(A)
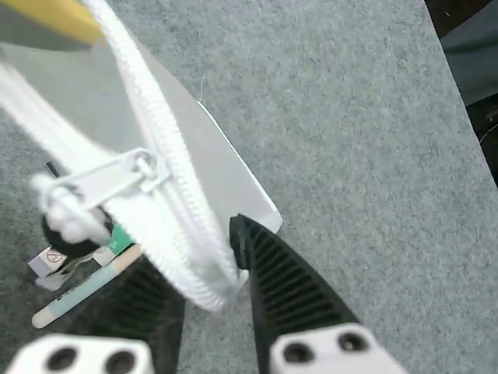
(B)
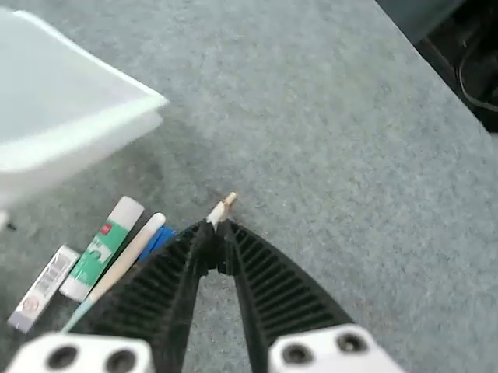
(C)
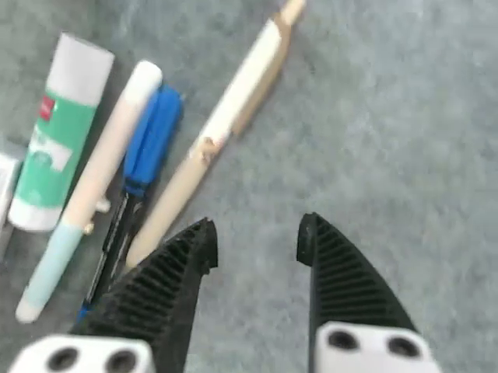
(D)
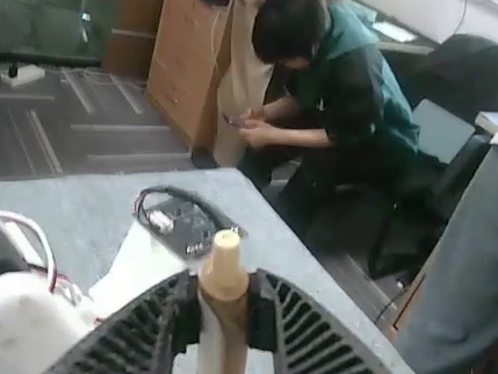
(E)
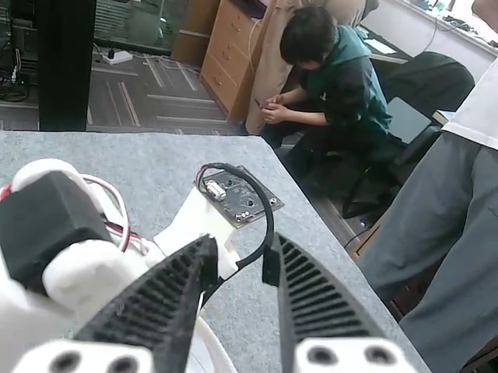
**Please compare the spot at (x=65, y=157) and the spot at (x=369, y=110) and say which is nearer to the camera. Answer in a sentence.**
Between the spot at (x=65, y=157) and the spot at (x=369, y=110), the one closer to the camera is the spot at (x=65, y=157).

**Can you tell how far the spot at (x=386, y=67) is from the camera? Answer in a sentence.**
The image puts the spot at (x=386, y=67) at a depth of 62.7 inches.

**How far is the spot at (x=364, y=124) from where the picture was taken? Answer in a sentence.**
Along the camera's viewing axis, the spot at (x=364, y=124) is 55.9 inches out.

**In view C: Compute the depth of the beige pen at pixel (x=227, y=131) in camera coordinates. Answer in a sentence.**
The z-distance from the camera to the beige pen at pixel (x=227, y=131) is 6.1 inches.

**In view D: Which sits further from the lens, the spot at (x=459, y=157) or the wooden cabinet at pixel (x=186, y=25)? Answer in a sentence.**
Between the wooden cabinet at pixel (x=186, y=25) and the spot at (x=459, y=157), the more distant from the lens is the wooden cabinet at pixel (x=186, y=25).

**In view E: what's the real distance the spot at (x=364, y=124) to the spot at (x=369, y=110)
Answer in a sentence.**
The distance separating the spot at (x=364, y=124) and the spot at (x=369, y=110) is roughly 2.8 inches.

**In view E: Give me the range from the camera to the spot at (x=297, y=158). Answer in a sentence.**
Relative to the camera, the spot at (x=297, y=158) sits at a depth of 62.5 inches.

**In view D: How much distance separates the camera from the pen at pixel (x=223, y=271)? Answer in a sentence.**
In camera coordinates, the pen at pixel (x=223, y=271) has a depth of 4.7 inches.

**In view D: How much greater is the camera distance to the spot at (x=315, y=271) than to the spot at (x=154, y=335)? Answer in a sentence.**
The spot at (x=315, y=271) is more remote from the camera than the spot at (x=154, y=335) by 22.2 inches.

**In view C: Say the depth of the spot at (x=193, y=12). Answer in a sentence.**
The camera sees the spot at (x=193, y=12) at a depth of 5.5 inches.

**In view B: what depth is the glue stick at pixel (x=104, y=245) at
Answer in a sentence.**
The glue stick at pixel (x=104, y=245) is at a depth of 10.3 inches.

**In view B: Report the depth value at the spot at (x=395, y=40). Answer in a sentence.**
From where the picture was taken, the spot at (x=395, y=40) is about 15.4 inches away.

